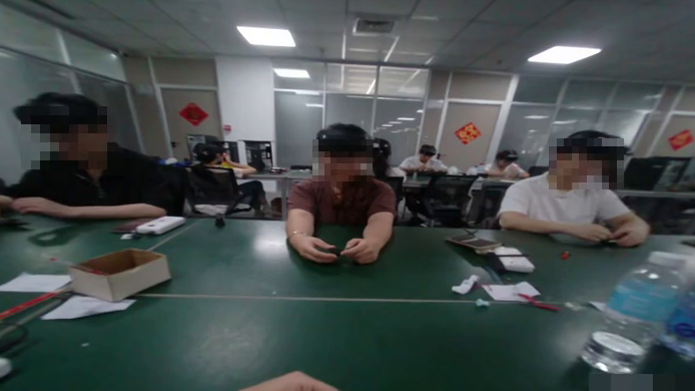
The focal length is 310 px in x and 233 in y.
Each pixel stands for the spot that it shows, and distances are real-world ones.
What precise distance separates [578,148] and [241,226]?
1.342 m

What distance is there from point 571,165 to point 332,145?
0.979 metres

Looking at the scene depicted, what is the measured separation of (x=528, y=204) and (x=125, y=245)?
1.456 meters

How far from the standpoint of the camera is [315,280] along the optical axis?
25.79 inches

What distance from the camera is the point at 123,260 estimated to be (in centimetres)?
63.0

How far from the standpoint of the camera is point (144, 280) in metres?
0.553

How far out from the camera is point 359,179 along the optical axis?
119.4 cm

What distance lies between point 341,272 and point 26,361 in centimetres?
53.3

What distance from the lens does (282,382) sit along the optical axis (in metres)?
0.262

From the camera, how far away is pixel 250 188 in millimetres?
3106

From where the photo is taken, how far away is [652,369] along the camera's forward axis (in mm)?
401

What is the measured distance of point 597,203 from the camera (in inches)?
54.04

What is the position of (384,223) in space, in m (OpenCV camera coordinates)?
(0.118, 0.125, 1.005)

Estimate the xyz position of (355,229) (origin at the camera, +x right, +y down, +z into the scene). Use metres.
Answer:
(0.030, 0.172, 1.136)

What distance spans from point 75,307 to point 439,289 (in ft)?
2.190

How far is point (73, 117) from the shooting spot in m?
1.193

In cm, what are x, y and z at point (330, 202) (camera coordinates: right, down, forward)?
(-6.2, 3.9, 117.2)
